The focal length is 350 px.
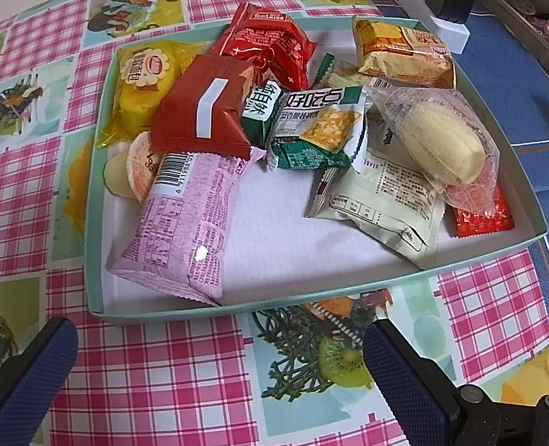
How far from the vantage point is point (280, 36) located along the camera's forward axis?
8.97 inches

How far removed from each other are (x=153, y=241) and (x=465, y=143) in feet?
0.58

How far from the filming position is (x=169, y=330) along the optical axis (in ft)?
0.60

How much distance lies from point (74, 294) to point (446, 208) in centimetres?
25.4

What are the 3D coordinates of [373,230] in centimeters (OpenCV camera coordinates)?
(5.9, 0.5, 20.0)

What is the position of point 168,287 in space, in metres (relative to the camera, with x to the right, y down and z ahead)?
(-0.055, 0.034, 0.173)

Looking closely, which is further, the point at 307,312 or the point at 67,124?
the point at 67,124

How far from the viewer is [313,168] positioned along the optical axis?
22.8 centimetres

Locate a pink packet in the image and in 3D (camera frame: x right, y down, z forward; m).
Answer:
(183, 227), at (-0.045, 0.002, 0.169)

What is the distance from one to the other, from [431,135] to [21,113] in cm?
34.7

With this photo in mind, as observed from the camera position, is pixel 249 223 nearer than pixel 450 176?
No

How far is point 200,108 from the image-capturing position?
0.17 m

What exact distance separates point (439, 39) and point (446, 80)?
3.9 centimetres

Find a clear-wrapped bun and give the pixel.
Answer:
(438, 138)

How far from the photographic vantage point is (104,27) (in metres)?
0.31

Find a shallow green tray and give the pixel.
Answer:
(286,263)

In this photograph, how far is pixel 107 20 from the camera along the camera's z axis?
0.31 meters

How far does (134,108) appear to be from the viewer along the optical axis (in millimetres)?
204

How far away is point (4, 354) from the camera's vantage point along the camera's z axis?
164mm

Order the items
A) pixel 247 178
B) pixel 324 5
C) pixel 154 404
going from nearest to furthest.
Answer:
pixel 154 404
pixel 247 178
pixel 324 5
